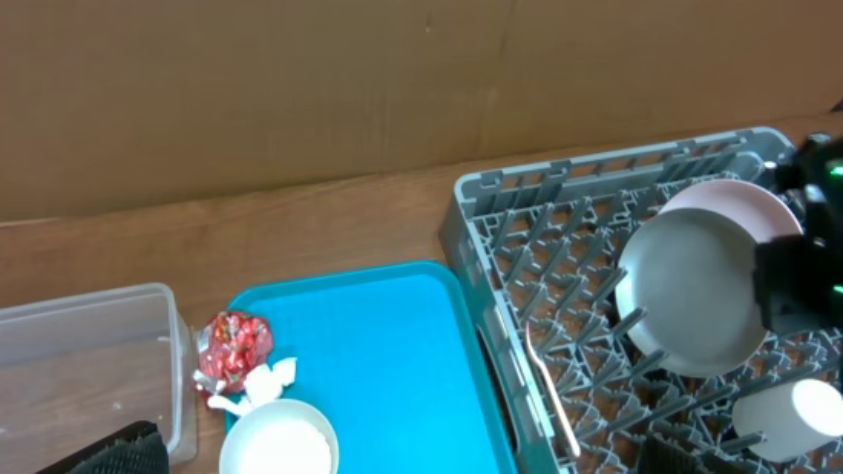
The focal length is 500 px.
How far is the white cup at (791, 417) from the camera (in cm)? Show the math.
Actual size: about 7.0 cm
Endpoints: (781, 385), (803, 453)
Size in the image = sqrt((803 - 781)^2 + (453 - 385)^2) = 71 px
Depth = focal length * actual size / size in the image = 500 * 7.0 / 71 = 49.3 cm
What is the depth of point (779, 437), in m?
0.505
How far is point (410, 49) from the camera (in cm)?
57.5
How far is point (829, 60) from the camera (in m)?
0.745
